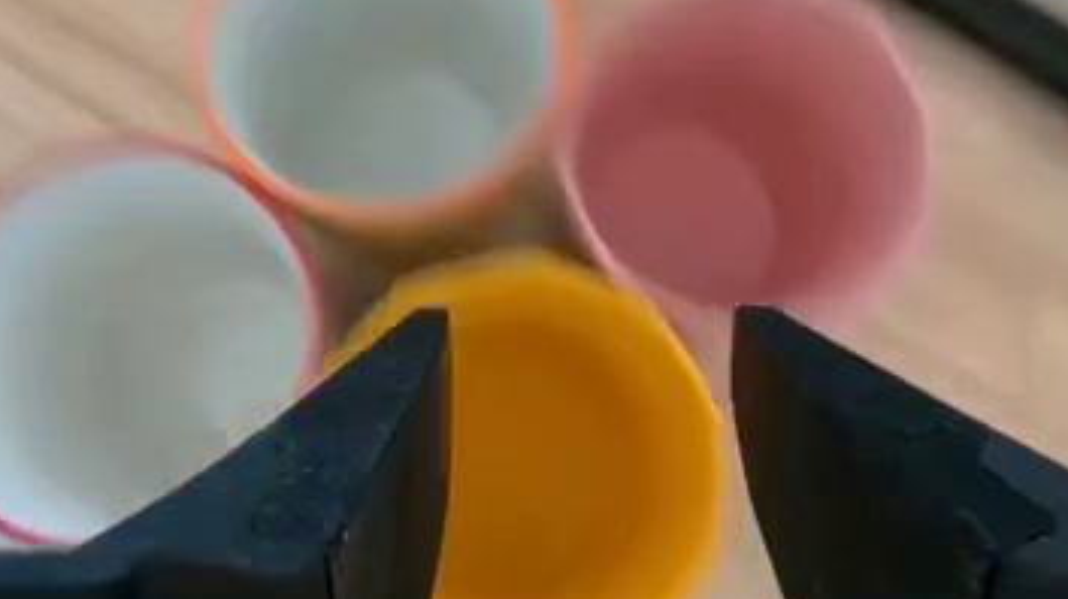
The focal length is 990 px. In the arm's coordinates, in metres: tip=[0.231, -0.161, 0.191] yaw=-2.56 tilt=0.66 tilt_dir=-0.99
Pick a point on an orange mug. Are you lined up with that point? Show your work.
Orange mug: at (540, 458)
Going straight down, the gripper lands at: (554, 415)
Gap right in the image ≈ -0.004 m
Gap up in the image ≈ -0.009 m
Image right, in the arm's axes = (cos(yaw), sin(yaw)) = (cos(-2.56), sin(-2.56)) = (-0.836, -0.549)
Image up, in the arm's axes = (-sin(yaw), cos(yaw)) = (0.549, -0.836)
Move = gap right × image right + gap up × image up = -0.004 × (-0.836, -0.549) + (-0.009) × (0.549, -0.836) = (-0.002, 0.010) m
Target = tip + move = (0.231, -0.161) + (-0.002, 0.010) = (0.229, -0.151) m
Distance to move = √((-0.002)² + 0.010²) = 0.010 m
Lined up (within 0.02 m)? 0.010 < 0.02, so yes
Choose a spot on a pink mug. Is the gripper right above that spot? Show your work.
Pink mug: at (739, 176)
Going straight down, the gripper lands at: (554, 415)
Gap right in the image ≈ 0.063 m
Gap up in the image ≈ 0.078 m
Image right, in the arm's axes = (cos(yaw), sin(yaw)) = (cos(-2.56), sin(-2.56)) = (-0.836, -0.549)
Image up, in the arm's axes = (-sin(yaw), cos(yaw)) = (0.549, -0.836)
Move = gap right × image right + gap up × image up = 0.063 × (-0.836, -0.549) + 0.078 × (0.549, -0.836) = (-0.010, -0.100) m
Target = tip + move = (0.231, -0.161) + (-0.010, -0.100) = (0.221, -0.261) m
Distance to move = √((-0.010)² + (-0.100)²) = 0.100 m
Lined up (within 0.02 m)? 0.100 ≥ 0.02, so no
